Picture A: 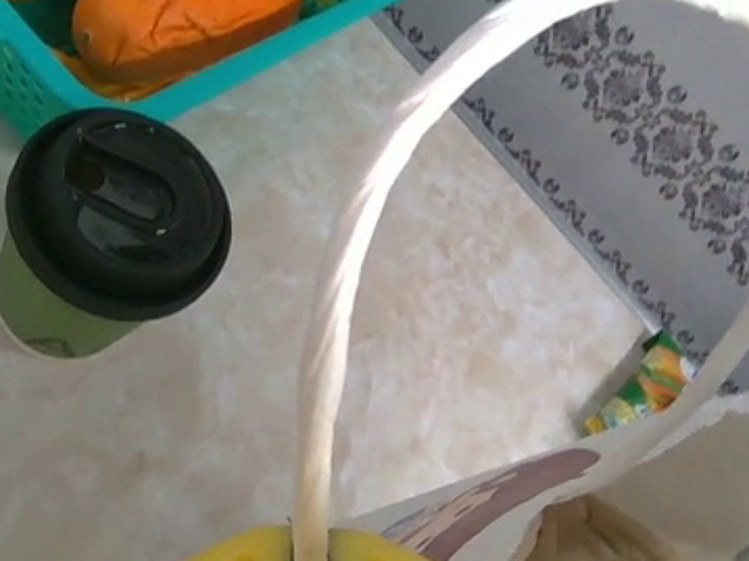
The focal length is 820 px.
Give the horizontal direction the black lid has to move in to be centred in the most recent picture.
Right.
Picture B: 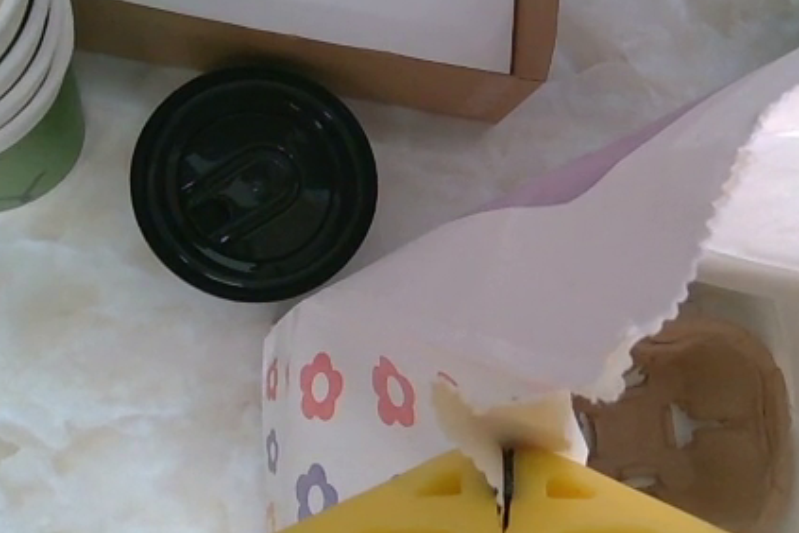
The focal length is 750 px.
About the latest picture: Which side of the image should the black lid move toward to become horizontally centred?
Right.
